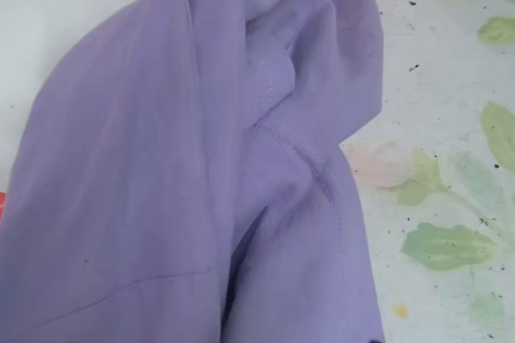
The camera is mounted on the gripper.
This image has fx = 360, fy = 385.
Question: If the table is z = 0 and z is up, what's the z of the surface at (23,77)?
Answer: 12.0 centimeters

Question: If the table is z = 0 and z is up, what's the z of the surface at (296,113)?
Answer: 8.2 centimeters

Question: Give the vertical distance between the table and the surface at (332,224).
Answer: 6.8 centimeters

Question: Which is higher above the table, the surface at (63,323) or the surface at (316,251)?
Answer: The surface at (63,323)

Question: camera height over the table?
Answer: 23.8 centimeters

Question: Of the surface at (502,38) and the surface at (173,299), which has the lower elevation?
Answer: The surface at (502,38)

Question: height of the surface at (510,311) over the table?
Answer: 0.0 centimeters

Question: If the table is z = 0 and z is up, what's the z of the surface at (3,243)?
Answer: 10.1 centimeters

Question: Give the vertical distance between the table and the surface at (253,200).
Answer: 7.3 centimeters

